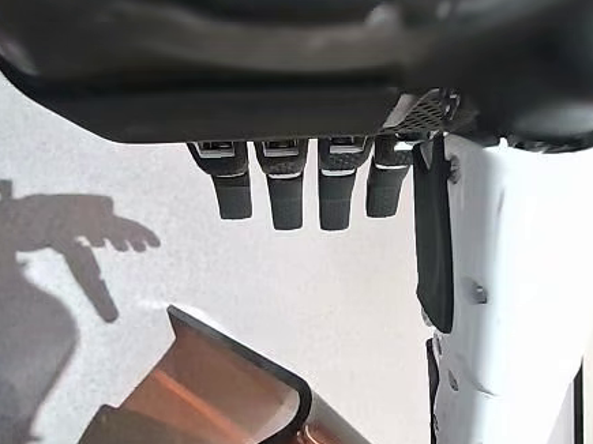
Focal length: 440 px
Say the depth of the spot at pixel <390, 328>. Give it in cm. Somewhere near 72.7 centimeters.
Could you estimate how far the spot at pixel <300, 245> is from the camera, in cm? It's about 62.9 centimeters away.
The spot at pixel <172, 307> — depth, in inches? It's roughly 19.6 inches from the lens.
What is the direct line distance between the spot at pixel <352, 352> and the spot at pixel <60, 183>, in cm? Best guess: 45.8 centimeters.
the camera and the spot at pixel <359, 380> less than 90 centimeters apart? yes
